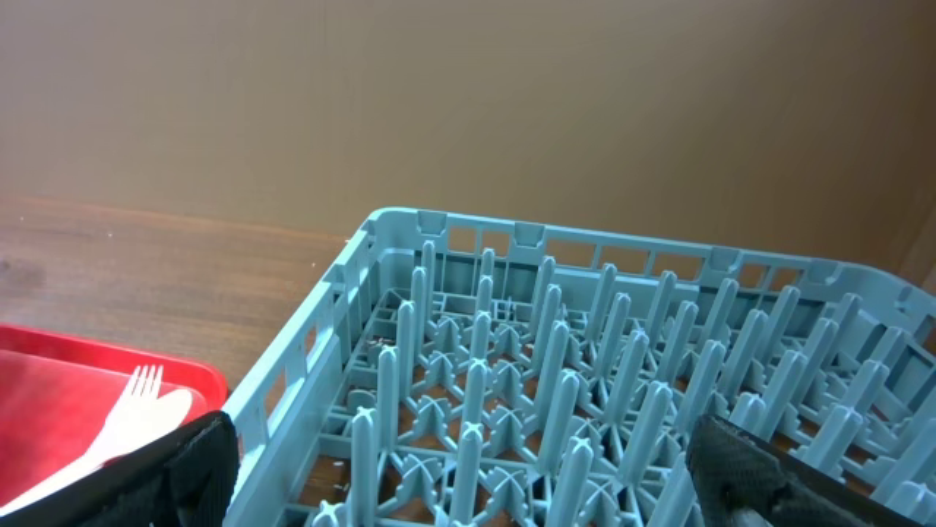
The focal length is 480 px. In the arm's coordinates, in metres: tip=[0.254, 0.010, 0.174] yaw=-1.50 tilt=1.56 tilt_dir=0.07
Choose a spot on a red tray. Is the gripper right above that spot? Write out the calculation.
Red tray: at (63, 372)
Where the gripper would land: below the image
Error right in the image ≈ -0.286 m
Error up in the image ≈ 0.210 m
Image right, in the arm's axes = (cos(yaw), sin(yaw)) = (cos(-1.50), sin(-1.50)) = (0.071, -0.997)
Image up, in the arm's axes = (-sin(yaw), cos(yaw)) = (0.997, 0.071)
Move = error right × image right + error up × image up = -0.286 × (0.071, -0.997) + 0.210 × (0.997, 0.071) = (0.189, 0.300) m
Target = tip + move = (0.254, 0.010) + (0.189, 0.300) = (0.443, 0.310) m
Distance to move = √(0.189² + 0.300²) = 0.355 m
Lined up (within 0.02 m)? 0.355 ≥ 0.02, so no
